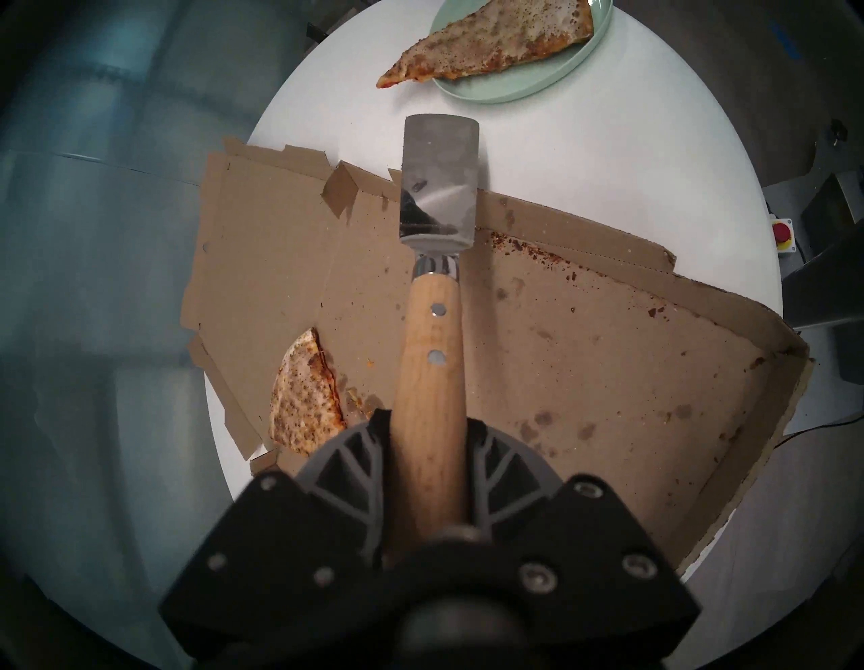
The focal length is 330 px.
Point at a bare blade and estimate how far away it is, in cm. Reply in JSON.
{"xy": [439, 154], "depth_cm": 22.2}
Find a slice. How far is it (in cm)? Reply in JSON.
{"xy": [508, 33], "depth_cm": 24.2}
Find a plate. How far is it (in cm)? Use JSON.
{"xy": [523, 80], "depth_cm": 24.6}
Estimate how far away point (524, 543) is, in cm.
6.1
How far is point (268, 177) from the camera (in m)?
0.503
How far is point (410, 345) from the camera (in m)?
0.142
